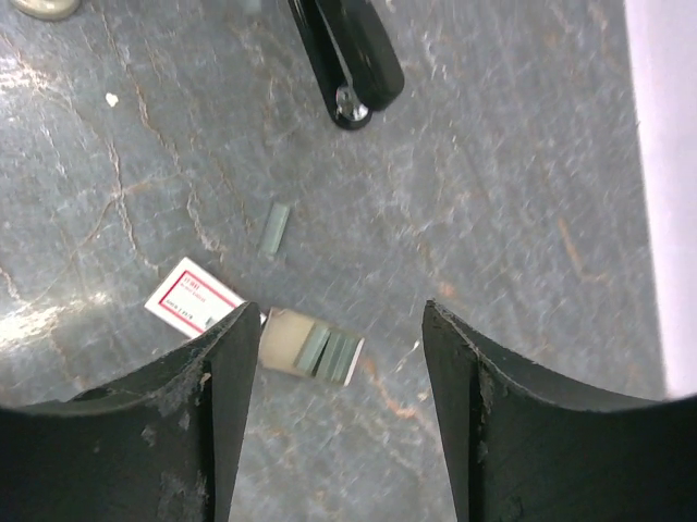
Between the loose strip at [274, 228] and the surface at [692, 387], the one that comes first in depth is the loose strip at [274, 228].
Of the surface at [272, 460] and the surface at [460, 344], the one sitting further away is the surface at [272, 460].
In this photo, of the surface at [412, 309] and the surface at [469, 443], the more distant one is the surface at [412, 309].
The depth of the surface at [607, 271] is 19.5 inches.
